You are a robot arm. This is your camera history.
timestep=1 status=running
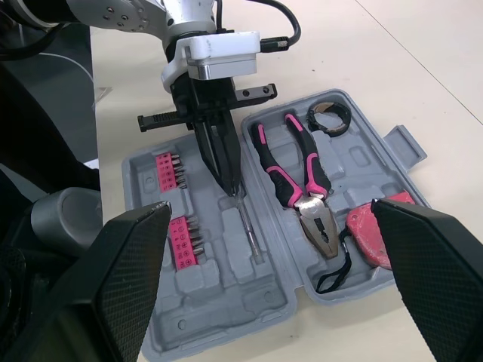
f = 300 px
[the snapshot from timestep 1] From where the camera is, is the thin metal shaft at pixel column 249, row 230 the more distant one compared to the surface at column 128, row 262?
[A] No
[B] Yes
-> [B] Yes
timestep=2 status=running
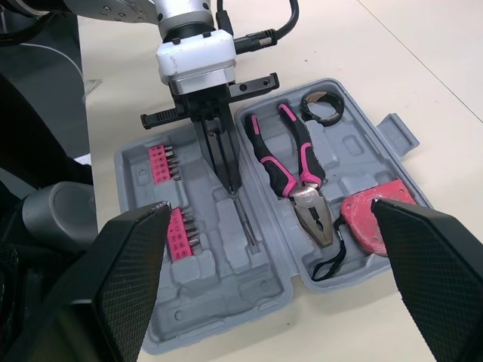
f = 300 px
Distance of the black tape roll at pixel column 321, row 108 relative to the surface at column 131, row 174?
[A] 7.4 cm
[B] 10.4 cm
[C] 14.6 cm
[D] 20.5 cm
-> [D] 20.5 cm
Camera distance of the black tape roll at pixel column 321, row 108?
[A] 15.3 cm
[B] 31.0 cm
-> [B] 31.0 cm
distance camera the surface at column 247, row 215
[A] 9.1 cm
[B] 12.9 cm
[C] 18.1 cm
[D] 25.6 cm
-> [D] 25.6 cm
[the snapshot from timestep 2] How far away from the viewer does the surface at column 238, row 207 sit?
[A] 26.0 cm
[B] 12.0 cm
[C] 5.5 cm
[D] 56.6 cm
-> [A] 26.0 cm
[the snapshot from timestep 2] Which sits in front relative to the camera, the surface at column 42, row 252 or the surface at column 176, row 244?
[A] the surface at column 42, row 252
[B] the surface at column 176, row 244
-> [B] the surface at column 176, row 244
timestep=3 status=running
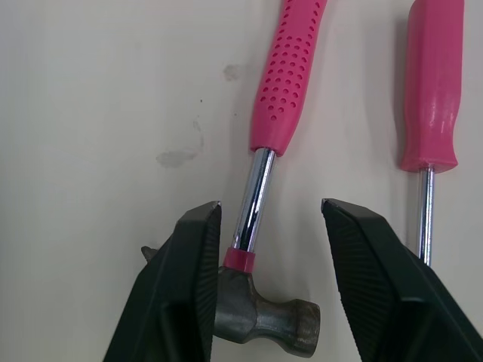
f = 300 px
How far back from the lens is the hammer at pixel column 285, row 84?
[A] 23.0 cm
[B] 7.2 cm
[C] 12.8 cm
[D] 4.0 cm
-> [C] 12.8 cm
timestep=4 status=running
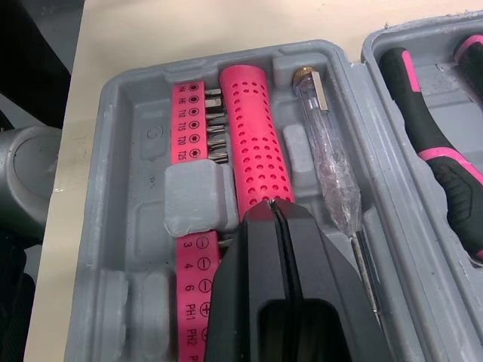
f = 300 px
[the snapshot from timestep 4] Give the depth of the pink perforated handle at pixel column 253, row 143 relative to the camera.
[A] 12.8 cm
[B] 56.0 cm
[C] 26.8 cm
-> [A] 12.8 cm
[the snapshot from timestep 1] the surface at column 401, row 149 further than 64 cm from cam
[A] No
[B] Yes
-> [A] No
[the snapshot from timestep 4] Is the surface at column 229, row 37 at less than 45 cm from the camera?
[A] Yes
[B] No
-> [A] Yes
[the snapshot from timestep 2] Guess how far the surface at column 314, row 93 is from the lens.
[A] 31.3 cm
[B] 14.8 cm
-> [A] 31.3 cm
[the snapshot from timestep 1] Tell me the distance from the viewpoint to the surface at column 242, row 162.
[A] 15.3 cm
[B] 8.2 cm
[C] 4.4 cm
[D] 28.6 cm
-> [D] 28.6 cm
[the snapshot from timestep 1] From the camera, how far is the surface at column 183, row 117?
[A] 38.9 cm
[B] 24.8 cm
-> [B] 24.8 cm
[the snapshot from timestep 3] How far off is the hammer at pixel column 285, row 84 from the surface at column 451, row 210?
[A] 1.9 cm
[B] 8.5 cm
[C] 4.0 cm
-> [B] 8.5 cm
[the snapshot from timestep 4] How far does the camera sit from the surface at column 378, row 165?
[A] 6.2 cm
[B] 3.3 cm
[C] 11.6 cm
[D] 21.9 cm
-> [C] 11.6 cm
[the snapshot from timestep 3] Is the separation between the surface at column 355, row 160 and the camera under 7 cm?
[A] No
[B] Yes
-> [A] No
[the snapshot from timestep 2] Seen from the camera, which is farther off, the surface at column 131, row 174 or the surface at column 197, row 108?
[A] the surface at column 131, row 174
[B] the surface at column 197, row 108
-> [A] the surface at column 131, row 174
